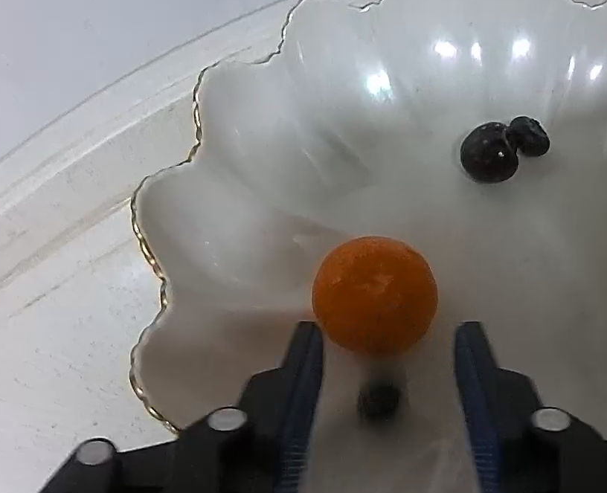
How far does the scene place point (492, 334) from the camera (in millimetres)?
167

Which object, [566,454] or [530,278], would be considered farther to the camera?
[530,278]

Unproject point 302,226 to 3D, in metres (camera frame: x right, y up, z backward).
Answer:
(-0.001, 0.009, -0.199)

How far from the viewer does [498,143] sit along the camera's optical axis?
181mm

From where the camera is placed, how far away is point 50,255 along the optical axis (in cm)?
24.8

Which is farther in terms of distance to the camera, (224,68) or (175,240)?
(224,68)

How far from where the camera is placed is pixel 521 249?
0.180m

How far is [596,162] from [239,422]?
0.200 metres

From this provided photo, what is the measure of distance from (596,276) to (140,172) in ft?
0.773

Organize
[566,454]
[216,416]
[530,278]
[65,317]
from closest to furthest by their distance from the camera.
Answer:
[566,454]
[216,416]
[530,278]
[65,317]

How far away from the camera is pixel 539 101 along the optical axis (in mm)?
202

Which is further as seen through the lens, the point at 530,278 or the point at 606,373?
the point at 530,278

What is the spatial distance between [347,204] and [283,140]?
1.60 inches

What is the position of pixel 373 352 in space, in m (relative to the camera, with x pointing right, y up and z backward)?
(0.024, -0.038, -0.157)

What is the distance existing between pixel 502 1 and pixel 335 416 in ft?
0.685

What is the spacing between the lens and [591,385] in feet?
0.476

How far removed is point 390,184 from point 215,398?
12.6 centimetres

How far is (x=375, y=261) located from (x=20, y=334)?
20.9 centimetres

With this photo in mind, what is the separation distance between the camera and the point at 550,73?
197 mm

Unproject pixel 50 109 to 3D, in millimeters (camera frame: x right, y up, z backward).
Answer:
(-134, 66, -204)

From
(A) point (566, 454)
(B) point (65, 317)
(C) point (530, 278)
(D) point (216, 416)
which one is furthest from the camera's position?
(B) point (65, 317)

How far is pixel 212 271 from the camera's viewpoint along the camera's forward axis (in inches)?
6.53

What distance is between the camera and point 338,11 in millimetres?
197
